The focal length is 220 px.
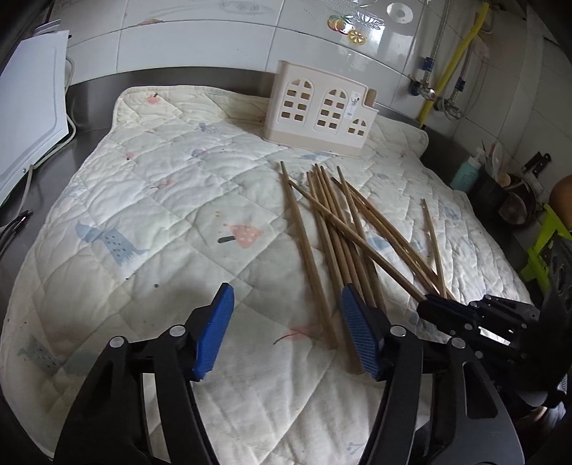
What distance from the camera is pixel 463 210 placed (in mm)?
377

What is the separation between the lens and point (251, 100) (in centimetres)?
36.0

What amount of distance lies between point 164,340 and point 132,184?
203 mm

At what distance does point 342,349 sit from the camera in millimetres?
131

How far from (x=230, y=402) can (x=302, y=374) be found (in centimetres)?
4.7

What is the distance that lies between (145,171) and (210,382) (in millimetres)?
234

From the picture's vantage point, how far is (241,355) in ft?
0.374

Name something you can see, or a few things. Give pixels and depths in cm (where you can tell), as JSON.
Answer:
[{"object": "teal bottle", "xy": [465, 175], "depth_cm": 46.6}, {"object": "green stool", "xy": [538, 272]}, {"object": "white microwave", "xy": [29, 107]}, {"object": "yellow pipe", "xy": [455, 60]}, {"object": "cream house-shaped utensil holder", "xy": [318, 114], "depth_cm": 32.4}, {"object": "quilted mat", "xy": [161, 215], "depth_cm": 17.6}]

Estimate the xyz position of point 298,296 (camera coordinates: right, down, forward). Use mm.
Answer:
(7, 47, 155)

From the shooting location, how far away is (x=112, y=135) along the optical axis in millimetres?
274

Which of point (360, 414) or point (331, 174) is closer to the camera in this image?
point (360, 414)

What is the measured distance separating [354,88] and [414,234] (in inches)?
9.76

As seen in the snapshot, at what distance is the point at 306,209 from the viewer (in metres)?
0.233

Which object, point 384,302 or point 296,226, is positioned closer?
point 384,302

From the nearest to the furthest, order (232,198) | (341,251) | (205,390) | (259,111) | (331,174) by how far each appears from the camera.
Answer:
1. (205,390)
2. (341,251)
3. (232,198)
4. (331,174)
5. (259,111)

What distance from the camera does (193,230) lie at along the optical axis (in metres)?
0.174

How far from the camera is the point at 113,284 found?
0.117 metres

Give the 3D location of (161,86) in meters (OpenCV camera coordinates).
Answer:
(-0.244, -0.278, 0.303)
